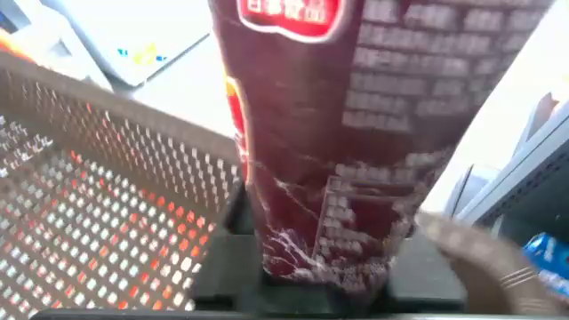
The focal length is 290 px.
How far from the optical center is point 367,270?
66 millimetres

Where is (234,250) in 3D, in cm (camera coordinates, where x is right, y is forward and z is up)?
(-1.3, 7.5, -2.2)

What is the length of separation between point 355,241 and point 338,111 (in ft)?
0.099

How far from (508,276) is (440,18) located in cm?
13.6

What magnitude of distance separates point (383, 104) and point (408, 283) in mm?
48

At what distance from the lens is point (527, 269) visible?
4.99 inches

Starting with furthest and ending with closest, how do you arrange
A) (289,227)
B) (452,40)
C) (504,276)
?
(504,276) → (289,227) → (452,40)

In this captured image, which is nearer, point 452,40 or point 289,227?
point 452,40

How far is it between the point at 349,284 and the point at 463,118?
0.044m

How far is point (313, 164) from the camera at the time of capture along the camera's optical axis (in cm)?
5.0

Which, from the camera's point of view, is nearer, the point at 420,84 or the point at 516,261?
the point at 420,84

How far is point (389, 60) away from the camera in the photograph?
0.038 m

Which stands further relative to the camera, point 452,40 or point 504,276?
point 504,276

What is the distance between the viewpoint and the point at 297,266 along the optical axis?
6.7 cm

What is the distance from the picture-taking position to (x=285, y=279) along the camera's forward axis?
69 mm

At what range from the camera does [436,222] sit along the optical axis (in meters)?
0.141

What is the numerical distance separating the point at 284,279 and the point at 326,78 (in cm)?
4.9

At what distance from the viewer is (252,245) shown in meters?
0.077

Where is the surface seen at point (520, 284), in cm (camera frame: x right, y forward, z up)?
(10.0, 12.4, -5.2)

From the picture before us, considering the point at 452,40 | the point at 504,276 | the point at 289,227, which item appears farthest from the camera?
the point at 504,276

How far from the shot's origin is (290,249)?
6.5 cm

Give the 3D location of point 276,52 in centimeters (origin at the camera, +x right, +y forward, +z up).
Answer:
(-0.1, 4.0, 1.5)

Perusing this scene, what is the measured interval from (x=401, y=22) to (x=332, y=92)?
12mm
